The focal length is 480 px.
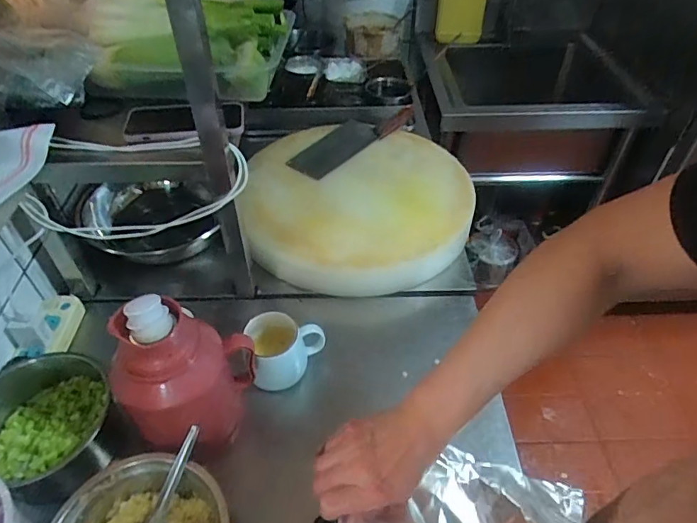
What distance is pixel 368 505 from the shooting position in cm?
44.5

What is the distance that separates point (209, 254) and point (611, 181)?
51.65 inches

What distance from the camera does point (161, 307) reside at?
0.528 meters

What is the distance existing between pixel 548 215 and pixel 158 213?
4.463 feet

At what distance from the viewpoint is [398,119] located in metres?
1.152

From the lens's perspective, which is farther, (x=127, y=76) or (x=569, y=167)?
(x=569, y=167)

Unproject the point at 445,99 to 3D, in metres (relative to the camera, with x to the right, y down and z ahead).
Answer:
(0.264, -0.439, 1.318)

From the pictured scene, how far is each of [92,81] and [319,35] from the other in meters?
0.863

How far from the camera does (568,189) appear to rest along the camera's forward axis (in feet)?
5.351

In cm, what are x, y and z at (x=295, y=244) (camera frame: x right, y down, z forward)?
(-9.1, -3.0, 83.0)

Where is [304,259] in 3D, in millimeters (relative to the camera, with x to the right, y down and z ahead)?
(-74, -3, 810)

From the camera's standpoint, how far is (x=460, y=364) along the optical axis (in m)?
0.465

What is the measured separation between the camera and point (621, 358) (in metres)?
1.622

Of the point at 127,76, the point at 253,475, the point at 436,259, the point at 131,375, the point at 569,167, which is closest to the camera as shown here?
the point at 131,375

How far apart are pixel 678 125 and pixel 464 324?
1152 mm

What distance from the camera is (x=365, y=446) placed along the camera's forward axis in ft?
1.497

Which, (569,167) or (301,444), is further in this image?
(569,167)

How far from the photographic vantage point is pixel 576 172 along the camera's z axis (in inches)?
60.78

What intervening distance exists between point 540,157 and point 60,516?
143.6cm

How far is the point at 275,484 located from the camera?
654mm

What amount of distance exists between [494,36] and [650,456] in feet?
4.970

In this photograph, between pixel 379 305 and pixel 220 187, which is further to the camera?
pixel 379 305

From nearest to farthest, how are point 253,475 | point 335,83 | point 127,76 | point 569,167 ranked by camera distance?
point 253,475
point 127,76
point 335,83
point 569,167
